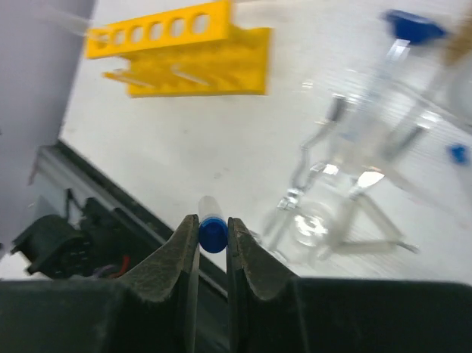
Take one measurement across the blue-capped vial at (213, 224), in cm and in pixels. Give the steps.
True span ≈ 1.1 cm
Opposite edges: (200, 224), (226, 224)
Span in the image = 226 - 200 = 26 px
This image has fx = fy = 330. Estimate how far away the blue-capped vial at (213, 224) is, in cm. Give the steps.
Distance from the camera = focal length · true span / span in the image = 330 · 1.1 / 26 = 14.0 cm
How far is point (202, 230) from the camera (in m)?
0.13
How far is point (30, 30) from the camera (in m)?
0.56
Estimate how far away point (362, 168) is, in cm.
34.0
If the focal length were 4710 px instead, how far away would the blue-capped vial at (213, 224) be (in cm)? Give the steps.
Distance from the camera = focal length · true span / span in the image = 4710 · 1.1 / 26 = 199.3 cm
